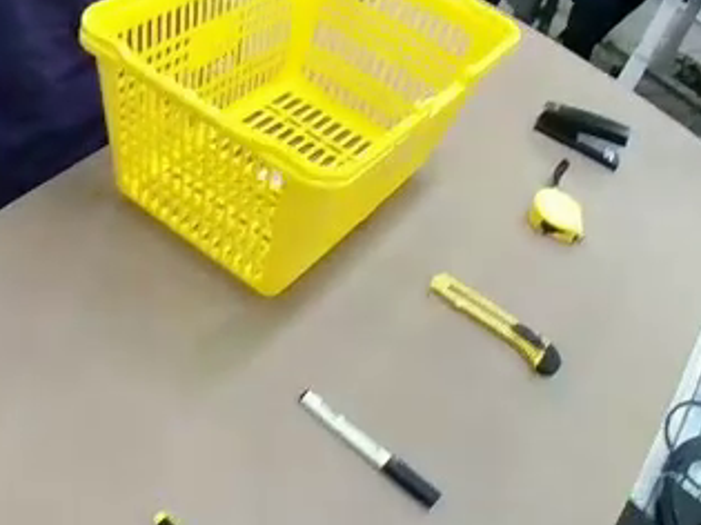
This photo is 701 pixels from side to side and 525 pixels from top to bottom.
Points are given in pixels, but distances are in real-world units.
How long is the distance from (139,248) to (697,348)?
764 mm

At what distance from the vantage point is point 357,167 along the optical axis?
556mm

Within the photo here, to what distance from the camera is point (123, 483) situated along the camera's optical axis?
0.552 metres

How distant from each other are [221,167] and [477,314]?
0.290m

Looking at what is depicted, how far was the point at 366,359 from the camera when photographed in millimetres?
688

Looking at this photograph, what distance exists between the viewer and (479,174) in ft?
2.967

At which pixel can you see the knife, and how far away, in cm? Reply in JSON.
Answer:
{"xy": [495, 319], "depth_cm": 75.3}

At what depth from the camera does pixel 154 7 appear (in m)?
0.646

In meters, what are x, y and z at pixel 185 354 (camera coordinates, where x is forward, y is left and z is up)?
(0.639, 0.133, -0.074)

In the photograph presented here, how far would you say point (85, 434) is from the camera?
56.7 centimetres

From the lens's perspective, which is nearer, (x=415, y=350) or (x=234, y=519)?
(x=234, y=519)

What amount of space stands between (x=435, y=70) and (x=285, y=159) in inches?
13.06

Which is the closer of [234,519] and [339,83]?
[234,519]

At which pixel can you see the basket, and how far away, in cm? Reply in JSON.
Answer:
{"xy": [297, 85], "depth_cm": 90.3}

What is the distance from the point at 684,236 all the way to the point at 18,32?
0.801 metres

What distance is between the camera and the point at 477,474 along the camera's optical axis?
0.642 m

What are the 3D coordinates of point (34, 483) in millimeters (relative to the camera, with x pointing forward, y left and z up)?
(531, 226, -157)

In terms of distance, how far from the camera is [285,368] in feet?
2.160

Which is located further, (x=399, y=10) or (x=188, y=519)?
(x=399, y=10)
